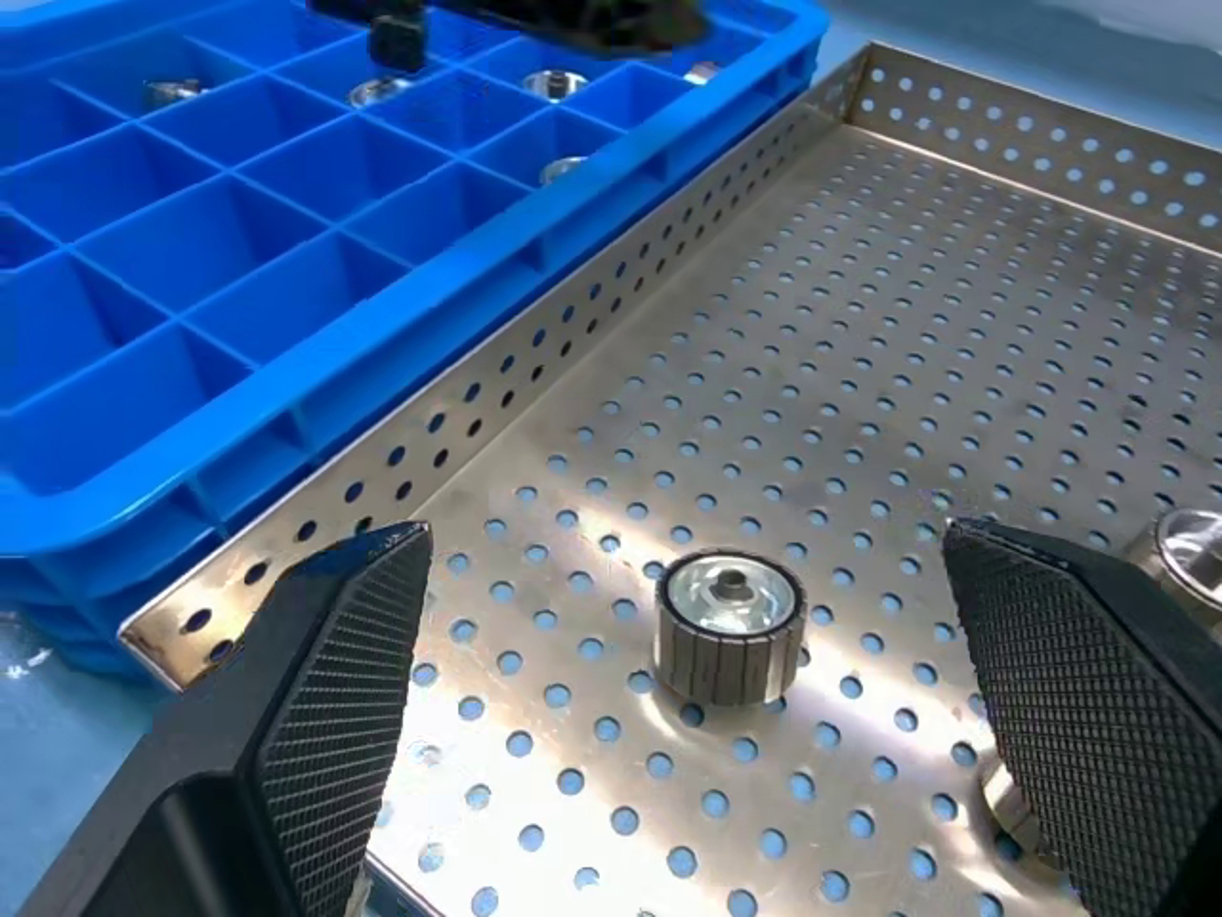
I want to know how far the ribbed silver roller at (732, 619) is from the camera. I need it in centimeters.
It's roughly 18.3 cm from the lens.
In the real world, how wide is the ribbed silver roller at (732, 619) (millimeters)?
Probably around 35 mm.
